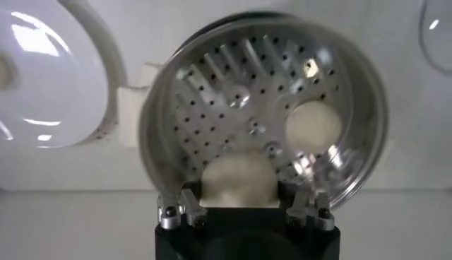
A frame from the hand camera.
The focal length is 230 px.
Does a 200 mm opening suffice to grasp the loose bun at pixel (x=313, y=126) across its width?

Yes.

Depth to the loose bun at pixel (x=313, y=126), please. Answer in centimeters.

The camera is 31 cm from the loose bun at pixel (x=313, y=126).

